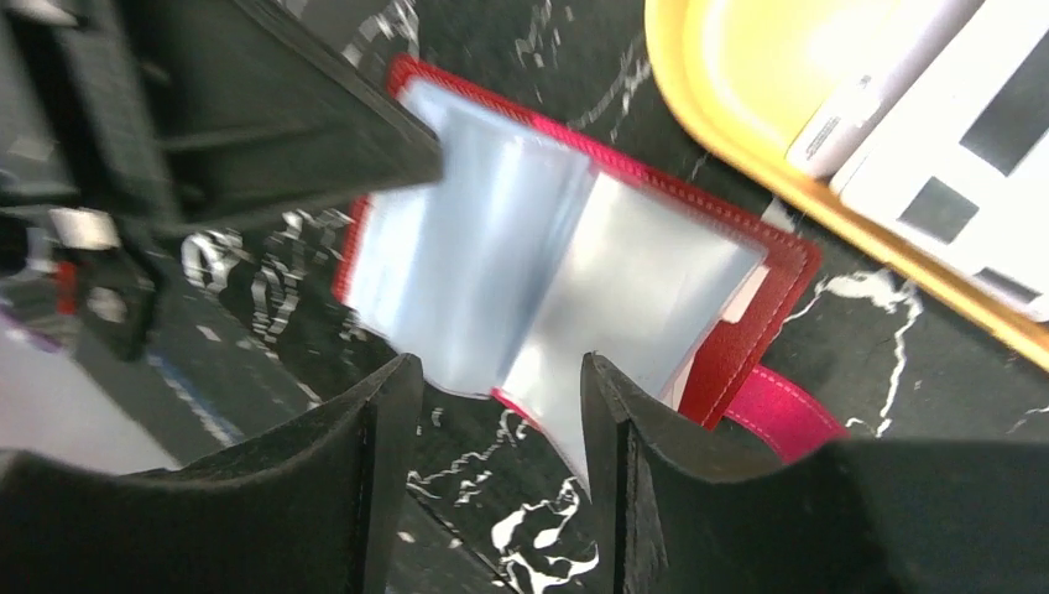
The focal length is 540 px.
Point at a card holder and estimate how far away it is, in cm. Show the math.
Location: (556, 256)
Edges: (498, 393), (612, 150)
Span in pixels = √((612 - 498)² + (393 - 150)²) = 268 px
Real span ≈ 9.8 cm
Distance = focal length × real span / span in pixels = 540 × 9.8 / 268 = 19.7 cm
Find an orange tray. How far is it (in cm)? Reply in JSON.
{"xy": [708, 34], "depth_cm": 15.0}
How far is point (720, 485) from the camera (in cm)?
4.4
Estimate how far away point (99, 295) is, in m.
0.31
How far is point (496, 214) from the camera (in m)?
0.18
